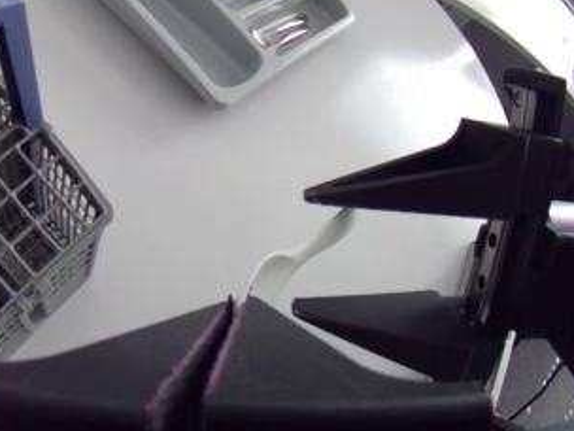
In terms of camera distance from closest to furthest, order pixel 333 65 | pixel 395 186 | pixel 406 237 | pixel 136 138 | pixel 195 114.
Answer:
pixel 395 186 → pixel 136 138 → pixel 195 114 → pixel 406 237 → pixel 333 65

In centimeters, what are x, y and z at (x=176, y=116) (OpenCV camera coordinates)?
(-10.0, -9.0, 37.3)

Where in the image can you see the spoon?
[280, 267]

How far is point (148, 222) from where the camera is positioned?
0.324m

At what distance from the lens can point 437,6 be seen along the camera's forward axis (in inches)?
29.79

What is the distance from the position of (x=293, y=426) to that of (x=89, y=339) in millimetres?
276

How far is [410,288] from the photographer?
1.407 feet

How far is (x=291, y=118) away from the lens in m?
0.437

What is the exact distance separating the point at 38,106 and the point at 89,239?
7.0 centimetres

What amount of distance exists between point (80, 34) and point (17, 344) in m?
0.291

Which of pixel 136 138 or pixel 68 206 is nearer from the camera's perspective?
pixel 68 206

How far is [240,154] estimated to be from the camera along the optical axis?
39.0 centimetres

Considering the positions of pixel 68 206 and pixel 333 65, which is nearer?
pixel 68 206

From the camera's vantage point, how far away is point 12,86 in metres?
0.154

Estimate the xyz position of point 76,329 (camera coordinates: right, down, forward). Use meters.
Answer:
(-0.147, 0.082, 0.268)

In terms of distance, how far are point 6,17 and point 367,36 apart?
539 mm

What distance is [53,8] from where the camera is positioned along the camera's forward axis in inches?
13.80

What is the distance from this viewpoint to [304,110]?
0.452 meters
